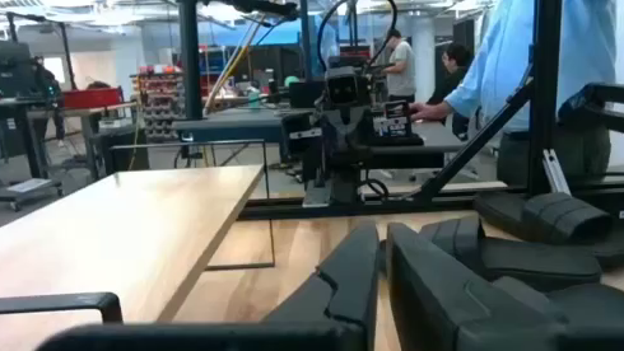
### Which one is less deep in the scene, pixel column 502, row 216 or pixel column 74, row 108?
pixel column 502, row 216

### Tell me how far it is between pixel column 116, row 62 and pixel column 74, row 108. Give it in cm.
79

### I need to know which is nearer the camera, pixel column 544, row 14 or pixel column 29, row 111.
pixel column 544, row 14

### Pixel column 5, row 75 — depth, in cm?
402

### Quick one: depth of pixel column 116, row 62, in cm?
466

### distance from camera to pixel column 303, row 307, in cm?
6

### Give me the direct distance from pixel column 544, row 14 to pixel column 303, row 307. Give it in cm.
73

